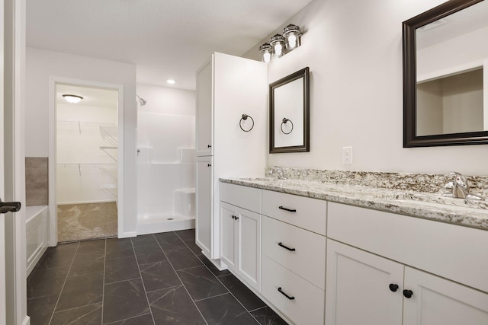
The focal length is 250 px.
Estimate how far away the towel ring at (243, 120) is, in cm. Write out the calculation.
Opposite edges: (246, 114), (246, 132)
True size ≈ 17.6 cm
Size in the image = 132 - 114 = 18 px
Depth = focal length * true size / size in the image = 250 * 17.6 / 18 = 244.4 cm
